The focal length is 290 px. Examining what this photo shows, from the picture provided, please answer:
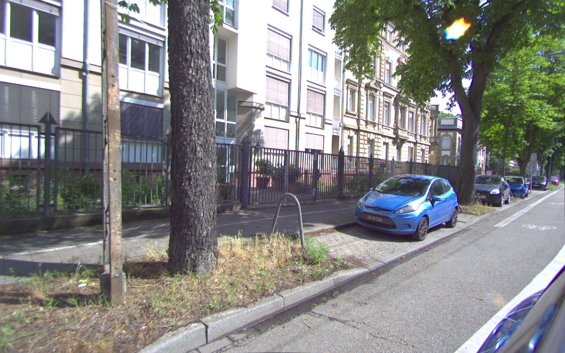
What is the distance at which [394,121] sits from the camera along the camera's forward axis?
96.7 feet

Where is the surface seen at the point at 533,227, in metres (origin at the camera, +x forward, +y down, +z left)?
(8.55, 1.53, -7.46)

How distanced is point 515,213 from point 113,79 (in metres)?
14.4

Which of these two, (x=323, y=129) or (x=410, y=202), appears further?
(x=323, y=129)

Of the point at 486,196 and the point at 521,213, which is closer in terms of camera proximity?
the point at 521,213

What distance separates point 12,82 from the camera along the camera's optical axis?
9762 millimetres

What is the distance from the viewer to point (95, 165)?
11.4 meters

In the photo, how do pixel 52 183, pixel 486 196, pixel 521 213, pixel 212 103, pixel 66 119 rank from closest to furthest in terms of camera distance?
pixel 212 103
pixel 52 183
pixel 66 119
pixel 521 213
pixel 486 196

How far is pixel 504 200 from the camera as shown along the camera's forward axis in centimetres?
1389

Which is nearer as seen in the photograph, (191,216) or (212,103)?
(212,103)

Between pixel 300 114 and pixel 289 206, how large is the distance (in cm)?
1055

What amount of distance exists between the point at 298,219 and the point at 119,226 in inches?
169

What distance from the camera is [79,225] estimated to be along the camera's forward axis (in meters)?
6.15

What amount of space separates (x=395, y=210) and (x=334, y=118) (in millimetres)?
16513

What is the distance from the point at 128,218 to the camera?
6791mm

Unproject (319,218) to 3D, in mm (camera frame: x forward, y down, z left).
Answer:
(8100, 1216, -1137)

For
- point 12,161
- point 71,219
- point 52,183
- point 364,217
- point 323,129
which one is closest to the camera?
point 71,219

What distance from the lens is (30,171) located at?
5.68 metres

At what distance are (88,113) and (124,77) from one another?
34.2 ft

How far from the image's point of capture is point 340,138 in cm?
2300

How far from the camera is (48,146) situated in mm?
10613

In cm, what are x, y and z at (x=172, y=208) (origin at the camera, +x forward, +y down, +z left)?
(355, 41, 129)

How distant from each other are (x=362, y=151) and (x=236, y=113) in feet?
41.6
